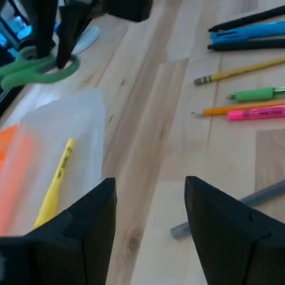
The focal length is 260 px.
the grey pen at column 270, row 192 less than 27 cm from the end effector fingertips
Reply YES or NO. YES
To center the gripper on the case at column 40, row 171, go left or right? left
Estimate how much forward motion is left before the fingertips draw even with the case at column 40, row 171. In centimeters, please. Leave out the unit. 21.1
